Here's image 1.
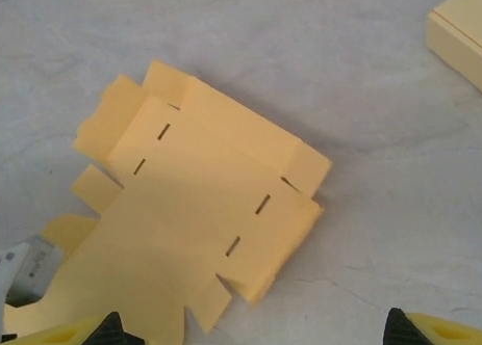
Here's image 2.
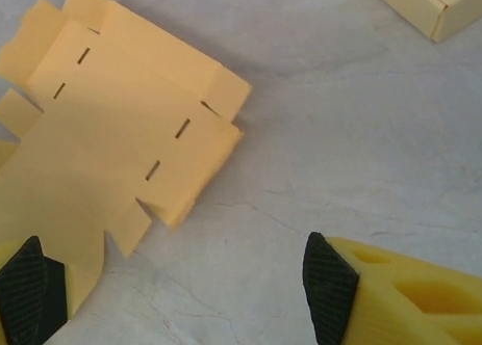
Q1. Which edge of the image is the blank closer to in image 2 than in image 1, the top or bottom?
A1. top

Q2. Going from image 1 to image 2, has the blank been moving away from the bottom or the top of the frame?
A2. the bottom

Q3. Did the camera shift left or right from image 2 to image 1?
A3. left

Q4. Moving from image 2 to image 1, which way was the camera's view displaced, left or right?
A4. left

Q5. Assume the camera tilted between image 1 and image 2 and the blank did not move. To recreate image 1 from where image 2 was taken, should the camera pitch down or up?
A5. up

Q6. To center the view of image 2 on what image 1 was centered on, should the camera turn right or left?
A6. left

